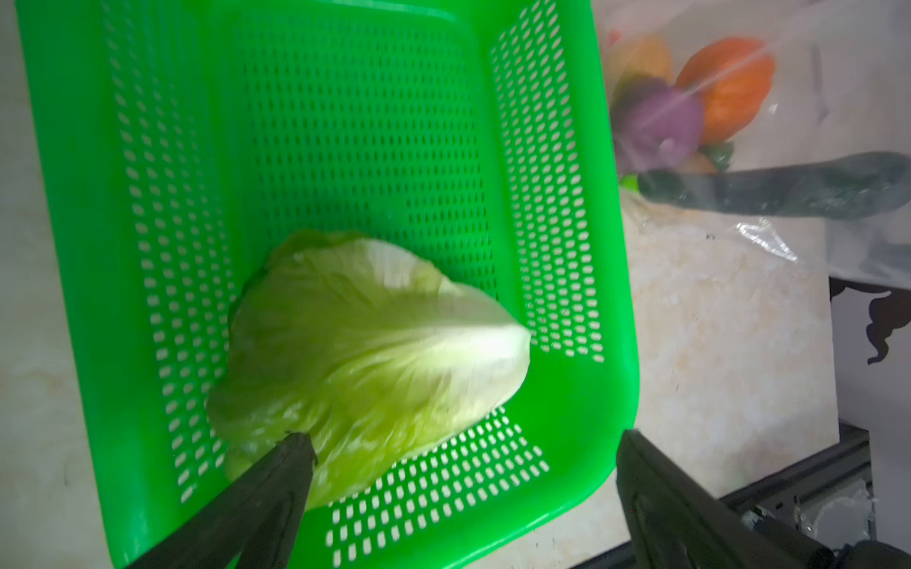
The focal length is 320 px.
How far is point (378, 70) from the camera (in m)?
0.251
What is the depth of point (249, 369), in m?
0.146
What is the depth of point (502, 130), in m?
0.264
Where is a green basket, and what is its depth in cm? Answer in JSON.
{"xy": [232, 123], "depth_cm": 21.5}
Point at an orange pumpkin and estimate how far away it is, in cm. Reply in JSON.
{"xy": [729, 69], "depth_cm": 25.1}
